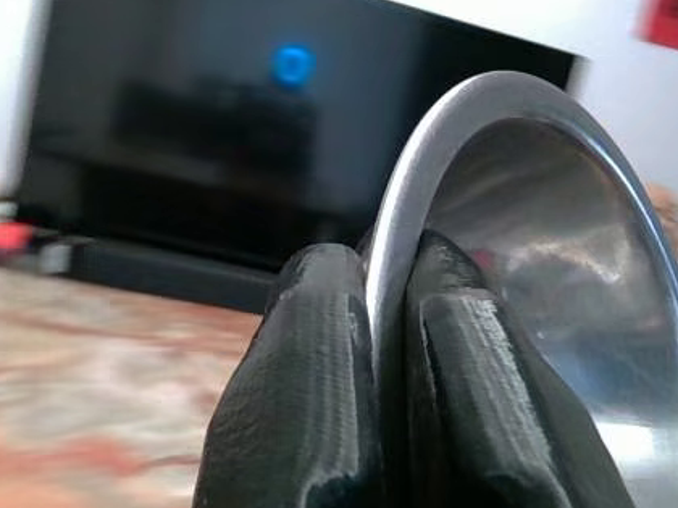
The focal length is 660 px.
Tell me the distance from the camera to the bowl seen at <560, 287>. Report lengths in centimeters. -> approx. 18.1 cm
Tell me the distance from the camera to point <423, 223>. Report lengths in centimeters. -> approx. 9.5 cm
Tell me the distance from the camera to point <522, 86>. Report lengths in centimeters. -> approx. 13.5 cm
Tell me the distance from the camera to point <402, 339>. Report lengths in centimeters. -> approx. 8.3 cm
